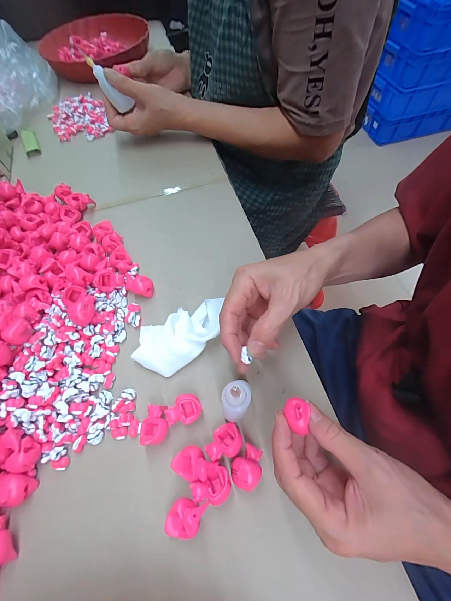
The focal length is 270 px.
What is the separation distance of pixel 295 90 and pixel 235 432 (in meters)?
0.42

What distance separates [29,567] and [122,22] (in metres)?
0.96

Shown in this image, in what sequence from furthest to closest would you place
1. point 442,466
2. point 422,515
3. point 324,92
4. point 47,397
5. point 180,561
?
point 324,92 > point 442,466 > point 47,397 > point 180,561 > point 422,515

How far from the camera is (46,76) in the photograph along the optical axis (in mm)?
542

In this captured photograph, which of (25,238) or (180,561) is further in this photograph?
(25,238)

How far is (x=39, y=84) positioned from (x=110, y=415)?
2.137 feet

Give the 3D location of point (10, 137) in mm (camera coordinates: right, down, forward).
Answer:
(-402, -305, 497)

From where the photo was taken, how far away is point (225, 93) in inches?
17.87

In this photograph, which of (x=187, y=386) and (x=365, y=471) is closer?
(x=365, y=471)

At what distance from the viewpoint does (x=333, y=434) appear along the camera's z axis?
0.18m

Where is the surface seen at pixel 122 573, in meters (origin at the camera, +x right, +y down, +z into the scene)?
(-0.079, 0.209, 0.204)

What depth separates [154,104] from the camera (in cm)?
39.9

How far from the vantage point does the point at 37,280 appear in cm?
28.8

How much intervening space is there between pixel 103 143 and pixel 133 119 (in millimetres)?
87

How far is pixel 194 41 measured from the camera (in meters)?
0.48

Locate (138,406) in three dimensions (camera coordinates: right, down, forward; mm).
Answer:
(-86, 105, 263)

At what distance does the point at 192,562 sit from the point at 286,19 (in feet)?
1.80

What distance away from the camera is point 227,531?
21.0 centimetres

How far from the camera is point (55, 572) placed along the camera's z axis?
0.682ft

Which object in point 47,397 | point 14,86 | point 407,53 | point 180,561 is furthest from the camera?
point 407,53

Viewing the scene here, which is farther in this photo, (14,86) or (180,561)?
(14,86)

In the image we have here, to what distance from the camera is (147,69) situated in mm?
493

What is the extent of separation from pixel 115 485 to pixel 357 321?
0.37m
